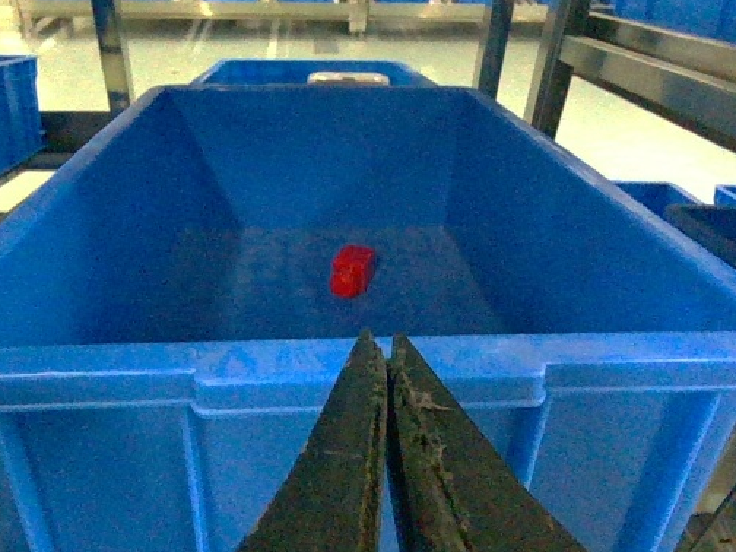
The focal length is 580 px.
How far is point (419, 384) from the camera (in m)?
0.082
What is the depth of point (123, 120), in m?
0.496
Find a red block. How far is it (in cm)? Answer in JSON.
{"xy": [354, 270], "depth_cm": 55.2}
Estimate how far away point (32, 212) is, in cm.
31.2
